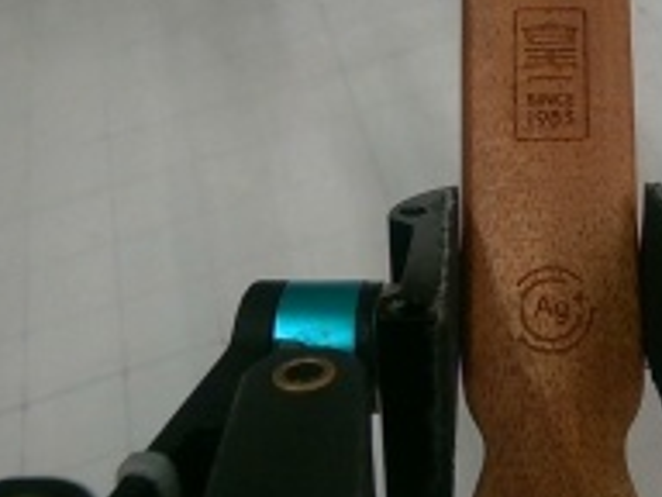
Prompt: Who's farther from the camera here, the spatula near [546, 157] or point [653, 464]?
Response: That would be point [653, 464].

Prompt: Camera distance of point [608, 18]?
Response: Around 8.8 cm.

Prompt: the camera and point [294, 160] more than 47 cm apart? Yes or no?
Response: No

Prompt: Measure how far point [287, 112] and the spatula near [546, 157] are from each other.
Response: ~14.5 cm

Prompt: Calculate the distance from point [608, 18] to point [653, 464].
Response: About 9.8 cm apart.

